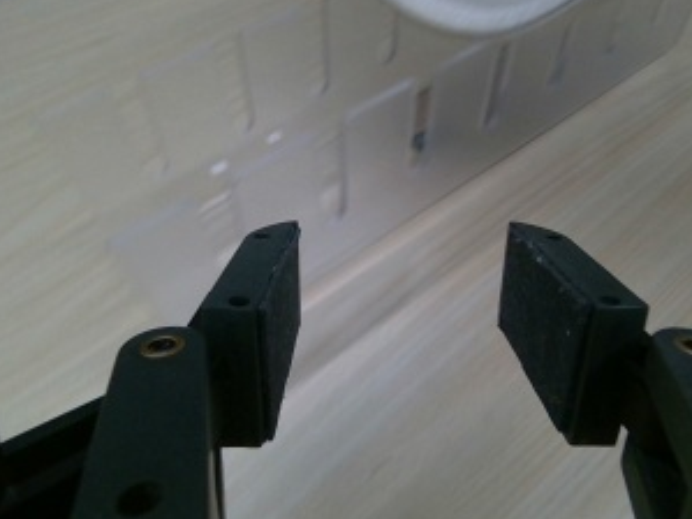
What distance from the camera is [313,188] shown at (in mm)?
167

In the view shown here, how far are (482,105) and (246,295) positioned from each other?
0.151 metres

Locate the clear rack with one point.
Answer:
[366, 135]

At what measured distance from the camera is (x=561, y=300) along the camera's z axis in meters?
0.080

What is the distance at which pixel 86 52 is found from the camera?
314mm

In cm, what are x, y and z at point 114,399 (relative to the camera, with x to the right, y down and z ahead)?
(-2.8, 1.7, 6.1)

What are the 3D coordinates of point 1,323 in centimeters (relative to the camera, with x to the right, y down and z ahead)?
(-13.5, 2.5, 20.2)

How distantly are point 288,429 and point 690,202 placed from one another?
0.192 meters

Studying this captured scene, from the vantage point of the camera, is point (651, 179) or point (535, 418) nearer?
point (535, 418)

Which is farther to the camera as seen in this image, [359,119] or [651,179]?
[651,179]

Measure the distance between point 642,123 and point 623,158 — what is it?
2.9 centimetres

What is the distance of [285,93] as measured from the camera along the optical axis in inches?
10.18

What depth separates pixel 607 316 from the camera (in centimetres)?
7.2

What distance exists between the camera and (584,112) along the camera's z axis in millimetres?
249

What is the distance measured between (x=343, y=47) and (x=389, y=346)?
191mm

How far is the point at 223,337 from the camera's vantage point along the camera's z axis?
7.6 centimetres

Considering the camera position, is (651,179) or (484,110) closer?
(484,110)

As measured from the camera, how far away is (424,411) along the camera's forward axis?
16.7cm
